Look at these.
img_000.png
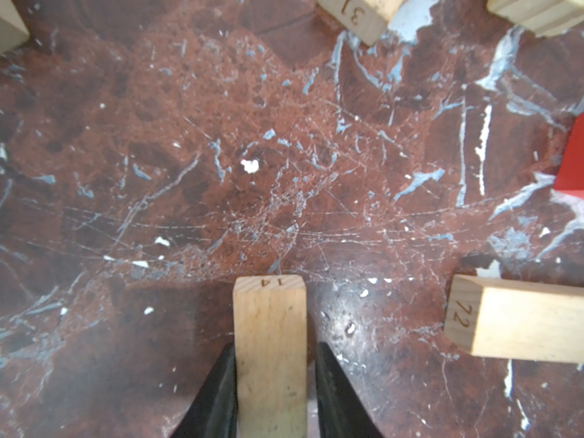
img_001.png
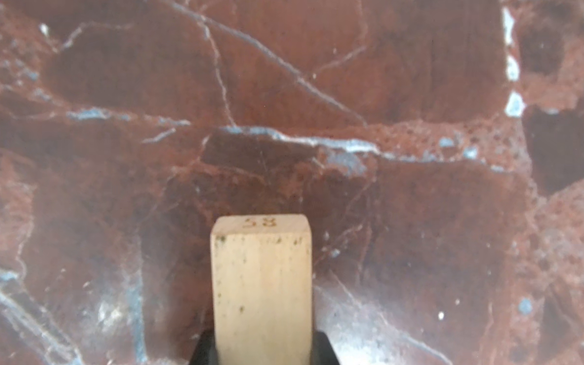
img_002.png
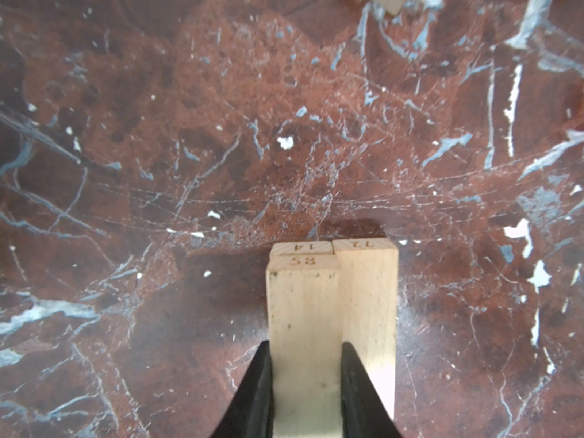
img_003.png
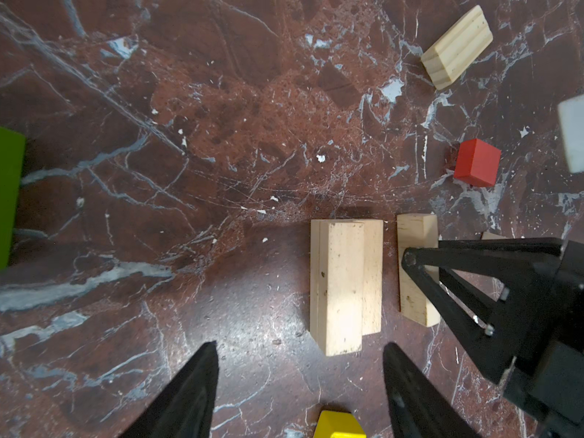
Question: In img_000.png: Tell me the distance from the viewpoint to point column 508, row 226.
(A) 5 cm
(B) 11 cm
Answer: (B)

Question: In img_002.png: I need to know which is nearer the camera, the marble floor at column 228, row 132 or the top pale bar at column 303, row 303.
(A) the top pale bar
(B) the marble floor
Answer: (A)

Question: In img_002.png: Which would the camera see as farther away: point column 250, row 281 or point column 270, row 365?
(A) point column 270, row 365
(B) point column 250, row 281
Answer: (B)

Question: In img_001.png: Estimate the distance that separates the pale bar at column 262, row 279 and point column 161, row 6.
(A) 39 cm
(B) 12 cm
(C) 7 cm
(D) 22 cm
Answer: (C)

